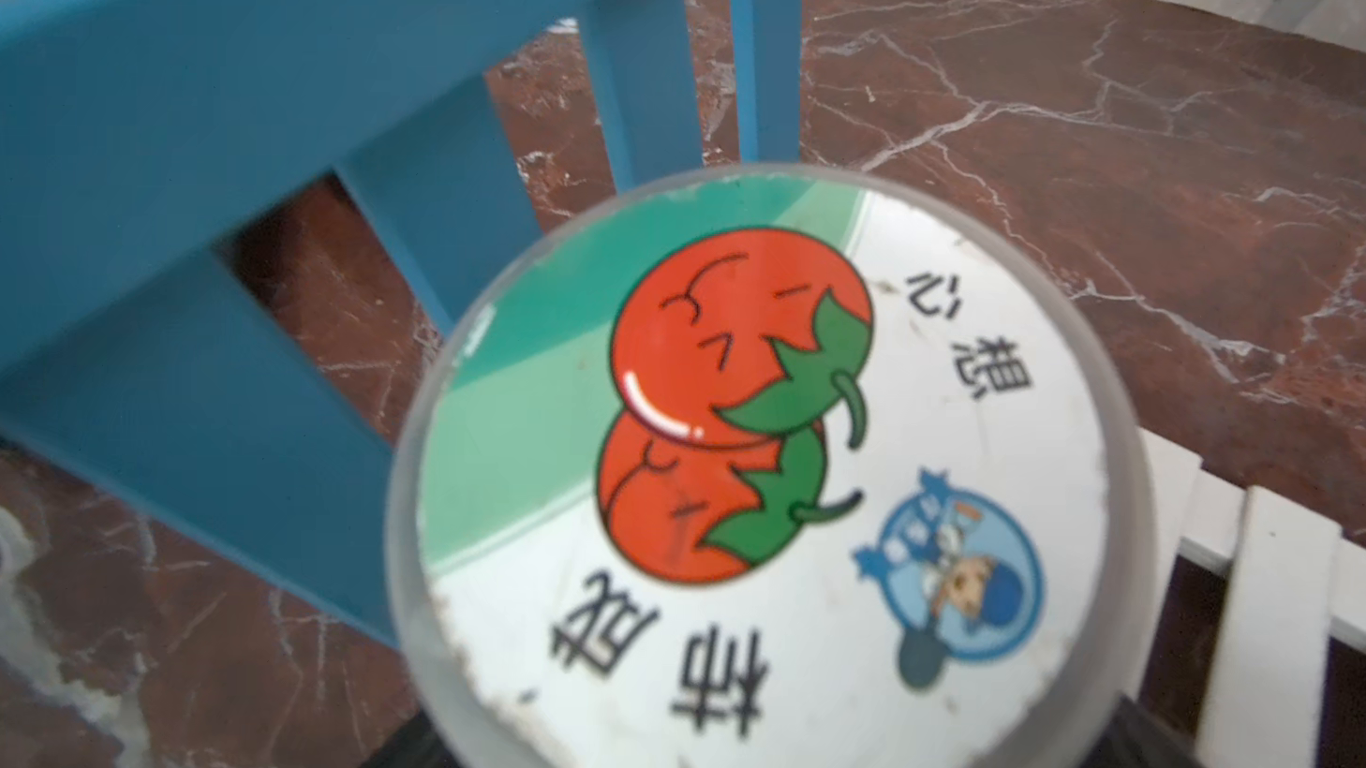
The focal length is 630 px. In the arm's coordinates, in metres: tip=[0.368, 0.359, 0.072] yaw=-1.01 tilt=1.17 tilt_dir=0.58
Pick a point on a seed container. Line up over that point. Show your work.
Seed container: pixel (753, 504)
Spot straight below the gripper: (780, 693)
Offset right in the image ~ -0.001 m
Offset up in the image ~ 0.008 m
Image right, in the arm's axes = (cos(yaw), sin(yaw)) = (cos(-1.01), sin(-1.01)) = (0.532, -0.847)
Image up, in the arm's axes = (-sin(yaw), cos(yaw)) = (0.847, 0.532)
Move = offset right * image right + offset up * image up = -0.001 * (0.532, -0.847) + 0.008 * (0.847, 0.532) = (0.006, 0.005) m
Goal = tip + move = (0.368, 0.359) + (0.006, 0.005) = (0.374, 0.364) m
Length of the move = sqrt(0.006**2 + 0.005**2) = 0.008 m
Lined up already (within 0.02 m)? 0.008 < 0.02, so yes
